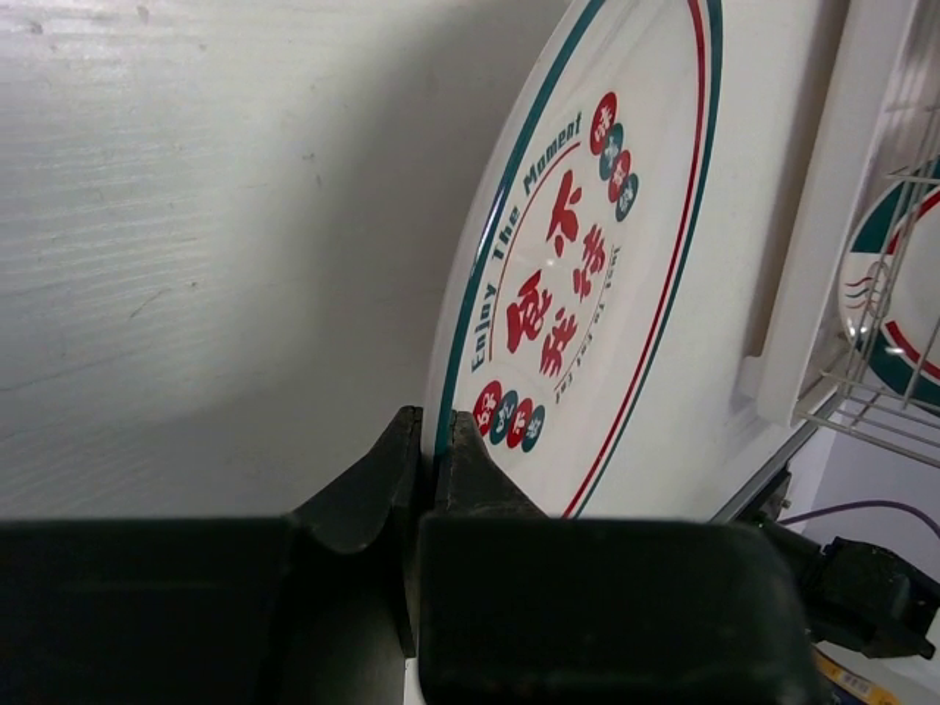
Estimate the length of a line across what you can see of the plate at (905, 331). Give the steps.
Physical span: about 15.1 cm
Opposite edges: (888, 190), (888, 385)
Span in pixels = 385 - 190 = 195 px
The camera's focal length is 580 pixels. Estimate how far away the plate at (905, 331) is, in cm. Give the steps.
Distance from the camera = focal length * physical span / span in pixels = 580 * 15.1 / 195 = 44.9 cm
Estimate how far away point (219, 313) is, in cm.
13.9
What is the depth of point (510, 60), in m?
0.174
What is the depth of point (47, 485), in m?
0.125
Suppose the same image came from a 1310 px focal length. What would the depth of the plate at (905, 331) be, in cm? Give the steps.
Distance from the camera = focal length * physical span / span in pixels = 1310 * 15.1 / 195 = 101.4 cm
